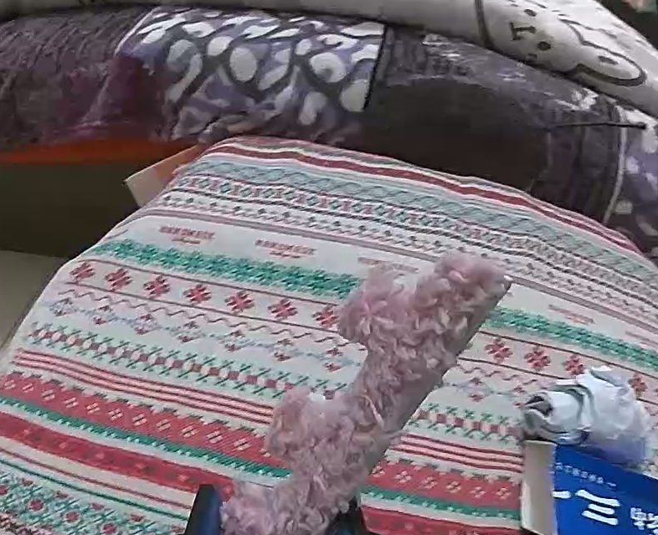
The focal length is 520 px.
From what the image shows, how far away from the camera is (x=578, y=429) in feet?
0.79

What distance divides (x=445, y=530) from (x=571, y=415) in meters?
0.09

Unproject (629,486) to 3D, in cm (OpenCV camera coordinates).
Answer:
(16.6, 10.7, 22.6)

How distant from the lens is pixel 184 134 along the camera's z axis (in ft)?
1.68

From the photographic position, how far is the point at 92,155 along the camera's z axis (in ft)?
1.75

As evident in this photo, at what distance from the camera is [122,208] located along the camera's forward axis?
0.60m

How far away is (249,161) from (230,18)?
0.670 feet

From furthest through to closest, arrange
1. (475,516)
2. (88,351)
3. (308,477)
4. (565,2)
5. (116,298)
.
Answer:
(565,2), (116,298), (88,351), (475,516), (308,477)

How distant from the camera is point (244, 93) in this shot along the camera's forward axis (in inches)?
19.33

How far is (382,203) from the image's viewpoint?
42.2cm

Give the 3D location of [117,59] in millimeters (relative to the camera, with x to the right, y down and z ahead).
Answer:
(-216, -234, 492)

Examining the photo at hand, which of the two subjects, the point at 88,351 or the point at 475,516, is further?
the point at 88,351

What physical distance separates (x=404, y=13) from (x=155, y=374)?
0.46m

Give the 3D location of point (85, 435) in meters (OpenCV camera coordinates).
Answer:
(-0.131, 0.087, 0.245)

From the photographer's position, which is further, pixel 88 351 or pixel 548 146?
pixel 548 146

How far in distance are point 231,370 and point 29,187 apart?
49.2cm

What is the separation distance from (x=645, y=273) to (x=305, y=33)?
1.339 feet

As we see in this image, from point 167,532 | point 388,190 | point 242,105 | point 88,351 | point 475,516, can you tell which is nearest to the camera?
point 167,532

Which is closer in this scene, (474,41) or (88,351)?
(88,351)

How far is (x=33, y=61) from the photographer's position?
504mm

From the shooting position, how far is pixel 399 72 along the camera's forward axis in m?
0.48

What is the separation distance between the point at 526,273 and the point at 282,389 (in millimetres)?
213

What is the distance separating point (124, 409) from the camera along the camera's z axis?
10.26 inches
